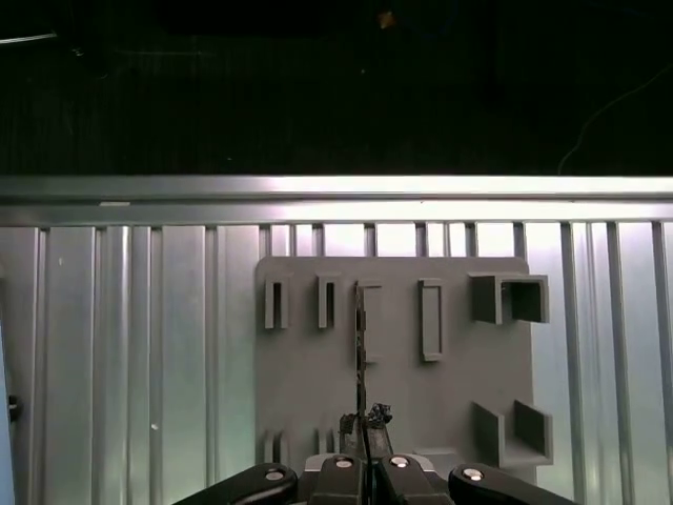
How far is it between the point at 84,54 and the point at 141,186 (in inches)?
40.52

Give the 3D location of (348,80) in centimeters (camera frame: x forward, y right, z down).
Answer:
(116.3, 3.8, -49.7)

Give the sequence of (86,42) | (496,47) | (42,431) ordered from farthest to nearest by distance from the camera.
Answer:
1. (496,47)
2. (86,42)
3. (42,431)

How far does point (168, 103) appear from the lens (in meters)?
1.11

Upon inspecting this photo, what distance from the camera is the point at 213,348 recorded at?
30.3 cm

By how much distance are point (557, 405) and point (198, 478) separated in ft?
0.91

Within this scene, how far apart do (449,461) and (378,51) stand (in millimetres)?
1153

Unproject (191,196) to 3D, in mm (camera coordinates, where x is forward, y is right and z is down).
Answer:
(308, -106, -46)

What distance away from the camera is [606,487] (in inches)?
12.68

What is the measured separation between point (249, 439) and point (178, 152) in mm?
971

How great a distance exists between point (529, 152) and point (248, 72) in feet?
2.71

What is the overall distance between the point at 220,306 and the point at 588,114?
4.352 feet

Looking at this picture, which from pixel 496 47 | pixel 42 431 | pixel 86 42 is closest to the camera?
pixel 42 431

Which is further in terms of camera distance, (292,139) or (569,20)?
(569,20)

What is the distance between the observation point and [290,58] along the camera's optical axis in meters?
1.15

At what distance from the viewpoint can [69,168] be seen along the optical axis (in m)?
1.08

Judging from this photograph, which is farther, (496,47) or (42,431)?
(496,47)

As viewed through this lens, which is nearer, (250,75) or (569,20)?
(250,75)

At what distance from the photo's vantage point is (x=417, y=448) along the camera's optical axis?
0.30m

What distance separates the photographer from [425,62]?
1.19 meters

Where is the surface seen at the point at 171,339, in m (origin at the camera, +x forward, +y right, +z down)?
(0.301, -0.118, 0.059)

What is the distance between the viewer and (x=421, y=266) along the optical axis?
1.025 ft

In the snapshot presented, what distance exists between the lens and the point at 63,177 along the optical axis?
299 millimetres
